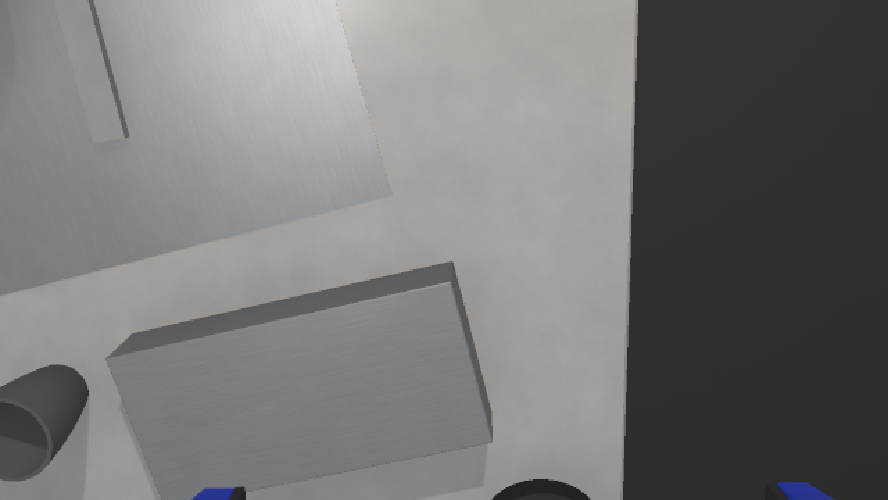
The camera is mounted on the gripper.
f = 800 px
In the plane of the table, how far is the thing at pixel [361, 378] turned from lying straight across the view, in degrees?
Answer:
approximately 14 degrees
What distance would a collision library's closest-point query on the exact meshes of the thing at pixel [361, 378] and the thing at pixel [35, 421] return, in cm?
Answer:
approximately 3.6cm
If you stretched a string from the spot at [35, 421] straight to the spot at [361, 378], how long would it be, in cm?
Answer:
approximately 23.0cm
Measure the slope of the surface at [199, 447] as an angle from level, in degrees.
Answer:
approximately 0 degrees
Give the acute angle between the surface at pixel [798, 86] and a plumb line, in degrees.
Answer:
approximately 90 degrees
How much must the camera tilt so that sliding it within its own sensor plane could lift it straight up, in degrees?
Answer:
approximately 73 degrees
